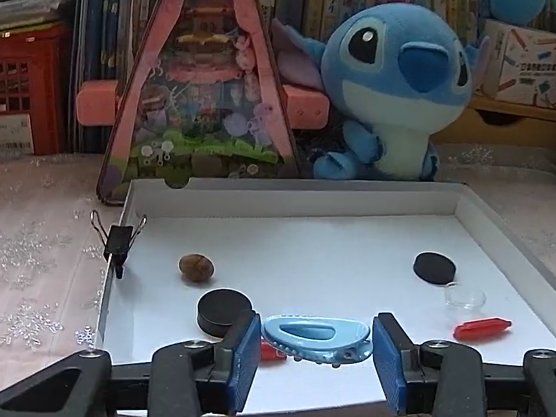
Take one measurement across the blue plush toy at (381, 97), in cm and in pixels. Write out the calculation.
True size ~ 15.7 cm
Edge pixels: (381, 5), (381, 178)
Size in the image = 178 - 5 = 173 px
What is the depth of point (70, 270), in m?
0.296
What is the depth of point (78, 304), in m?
0.269
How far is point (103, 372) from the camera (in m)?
0.086
